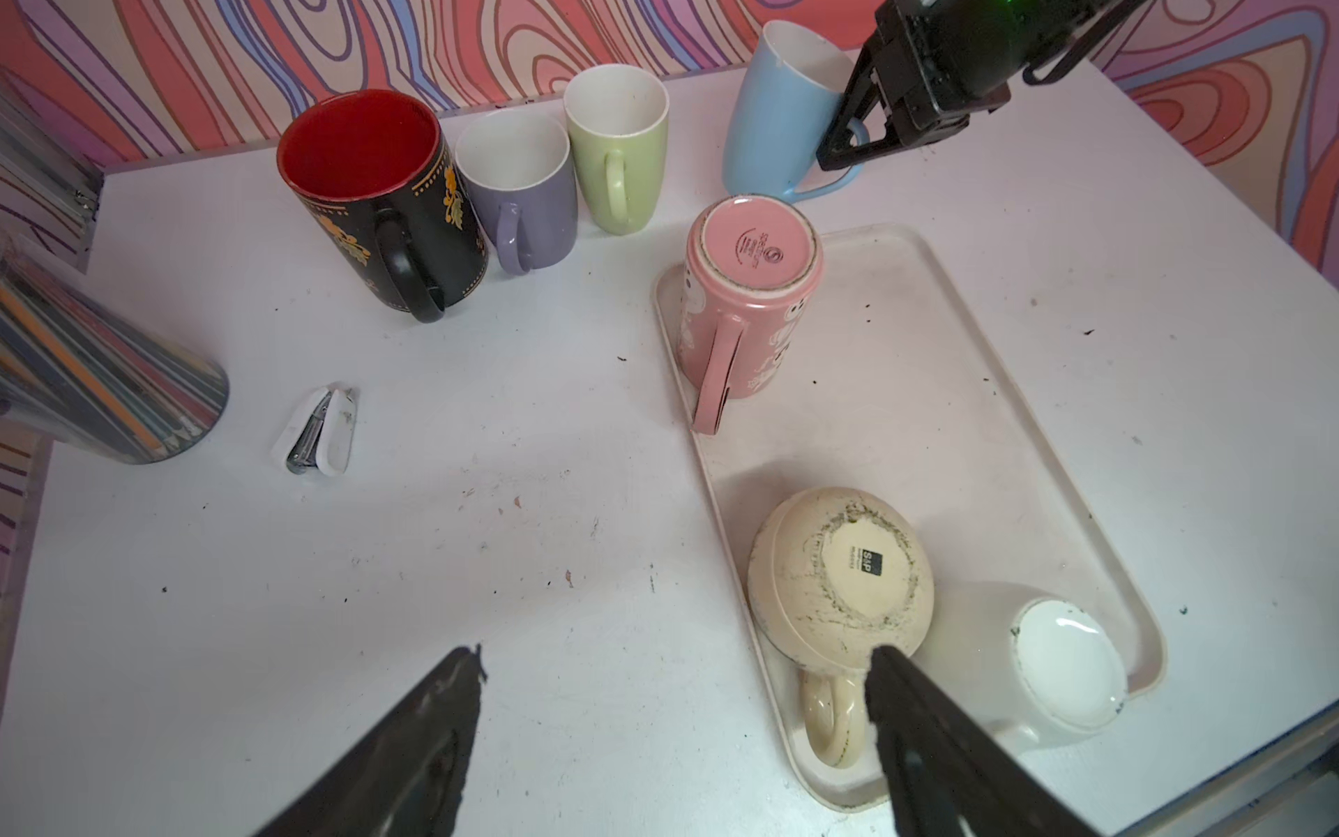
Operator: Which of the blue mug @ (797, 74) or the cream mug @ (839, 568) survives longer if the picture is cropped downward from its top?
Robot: The cream mug
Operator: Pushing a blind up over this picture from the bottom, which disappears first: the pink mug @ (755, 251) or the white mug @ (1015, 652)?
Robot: The white mug
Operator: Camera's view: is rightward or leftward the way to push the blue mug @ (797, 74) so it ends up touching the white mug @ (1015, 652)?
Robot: Rightward
